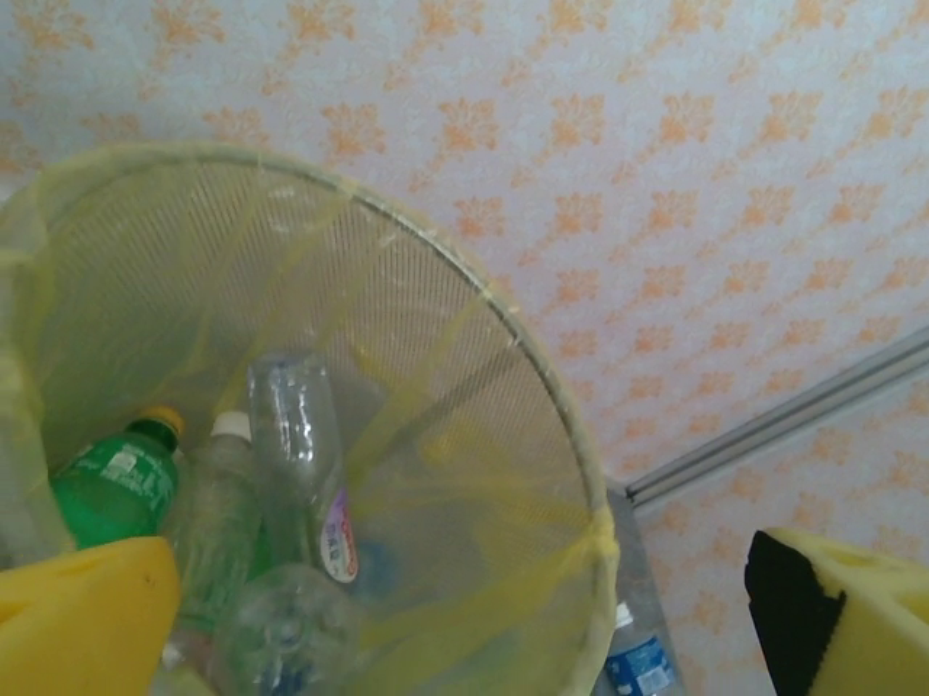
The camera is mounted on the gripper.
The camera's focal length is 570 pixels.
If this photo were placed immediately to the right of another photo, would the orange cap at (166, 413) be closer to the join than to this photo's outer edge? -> yes
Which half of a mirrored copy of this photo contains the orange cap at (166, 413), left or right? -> right
